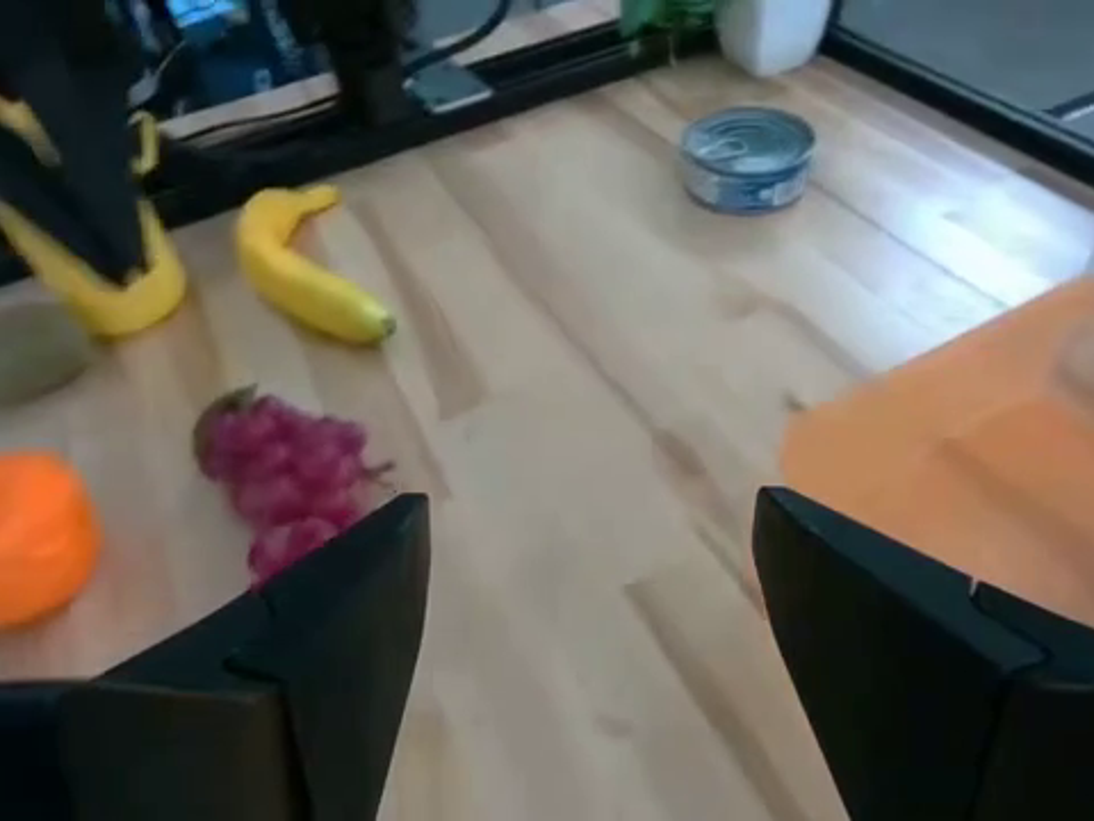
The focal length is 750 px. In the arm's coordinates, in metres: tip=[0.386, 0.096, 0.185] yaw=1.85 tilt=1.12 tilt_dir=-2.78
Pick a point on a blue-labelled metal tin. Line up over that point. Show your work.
Blue-labelled metal tin: at (748, 147)
Spot straight below the gripper: below the picture
Error right in the picture ≈ 0.100 m
Error up in the picture ≈ 0.393 m
Picture right, in the arm's axes = (cos(yaw), sin(yaw)) = (cos(1.85), sin(1.85)) = (-0.276, 0.961)
Picture up, in the arm's axes = (-sin(yaw), cos(yaw)) = (-0.961, -0.276)
Move = error right × picture right + error up × picture up = 0.100 × (-0.276, 0.961) + 0.393 × (-0.961, -0.276) = (-0.405, -0.012) m
Target = tip + move = (0.386, 0.096) + (-0.405, -0.012) = (-0.019, 0.084) m
Length of the move = √((-0.405)² + (-0.012)²) = 0.405 m
Lined up to begin with (within 0.02 m)? 0.405 ≥ 0.02, so no
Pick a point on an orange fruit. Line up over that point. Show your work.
Orange fruit: at (3, 534)
Spot straight below the gripper: below the picture
Error right in the picture ≈ -0.252 m
Error up in the picture ≈ 0.104 m
Picture right, in the arm's axes = (cos(yaw), sin(yaw)) = (cos(1.85), sin(1.85)) = (-0.276, 0.961)
Picture up, in the arm's axes = (-sin(yaw), cos(yaw)) = (-0.961, -0.276)
Move = error right × picture right + error up × picture up = -0.252 × (-0.276, 0.961) + 0.104 × (-0.961, -0.276) = (-0.030, -0.271) m
Target = tip + move = (0.386, 0.096) + (-0.030, -0.271) = (0.356, -0.175) m
Length of the move = √((-0.030)² + (-0.271)²) = 0.273 m
Lined up to begin with (within 0.02 m)? 0.273 ≥ 0.02, so no
